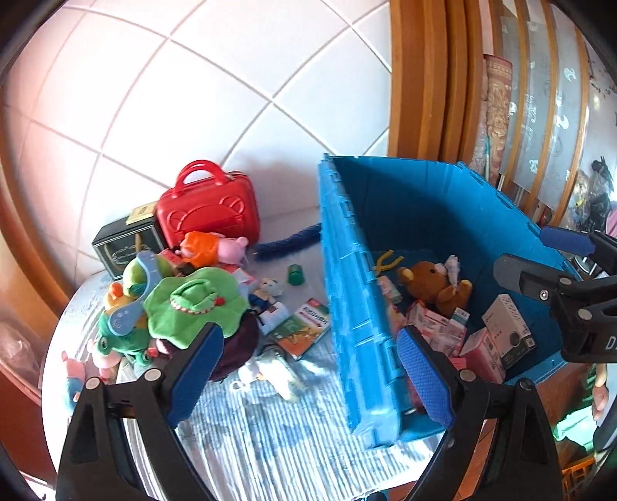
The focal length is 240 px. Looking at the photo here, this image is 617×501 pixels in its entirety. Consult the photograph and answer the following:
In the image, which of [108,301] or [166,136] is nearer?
[108,301]

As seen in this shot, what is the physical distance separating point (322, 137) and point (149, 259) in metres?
0.636

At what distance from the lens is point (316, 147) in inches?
28.98

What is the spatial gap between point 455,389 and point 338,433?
0.367m

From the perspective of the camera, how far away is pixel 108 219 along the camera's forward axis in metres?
0.621

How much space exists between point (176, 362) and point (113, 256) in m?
0.789

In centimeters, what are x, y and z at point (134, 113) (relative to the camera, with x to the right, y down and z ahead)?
(-50.9, -43.6, 45.7)

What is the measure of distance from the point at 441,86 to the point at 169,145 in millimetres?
841

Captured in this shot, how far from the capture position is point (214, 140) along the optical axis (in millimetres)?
615

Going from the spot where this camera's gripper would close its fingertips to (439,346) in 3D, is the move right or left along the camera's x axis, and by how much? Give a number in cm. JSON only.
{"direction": "right", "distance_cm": 23.1}

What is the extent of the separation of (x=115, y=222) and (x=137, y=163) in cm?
20.2

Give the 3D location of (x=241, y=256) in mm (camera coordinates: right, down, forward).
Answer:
(-167, -12, 586)

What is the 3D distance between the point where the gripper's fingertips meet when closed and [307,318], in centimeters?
38.0

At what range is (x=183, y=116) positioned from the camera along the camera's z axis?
532 mm

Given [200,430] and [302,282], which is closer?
[200,430]

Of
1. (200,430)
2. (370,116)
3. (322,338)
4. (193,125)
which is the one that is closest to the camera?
(200,430)

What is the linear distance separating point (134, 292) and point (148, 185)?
402 mm

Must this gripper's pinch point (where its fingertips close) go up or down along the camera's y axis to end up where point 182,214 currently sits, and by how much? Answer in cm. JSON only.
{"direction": "up", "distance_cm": 15.8}

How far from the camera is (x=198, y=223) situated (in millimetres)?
591

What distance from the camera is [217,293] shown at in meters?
0.417

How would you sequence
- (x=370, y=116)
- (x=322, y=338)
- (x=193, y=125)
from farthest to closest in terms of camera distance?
(x=370, y=116) → (x=193, y=125) → (x=322, y=338)

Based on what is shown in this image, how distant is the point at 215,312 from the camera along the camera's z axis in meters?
0.390

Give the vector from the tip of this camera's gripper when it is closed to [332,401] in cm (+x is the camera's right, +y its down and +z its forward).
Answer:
(4.6, 22.2, 24.7)

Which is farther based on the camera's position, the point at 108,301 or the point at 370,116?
the point at 370,116

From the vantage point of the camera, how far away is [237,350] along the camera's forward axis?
1.232 feet

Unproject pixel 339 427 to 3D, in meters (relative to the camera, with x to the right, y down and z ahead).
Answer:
(0.055, 0.291, 0.336)

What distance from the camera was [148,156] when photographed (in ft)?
1.847
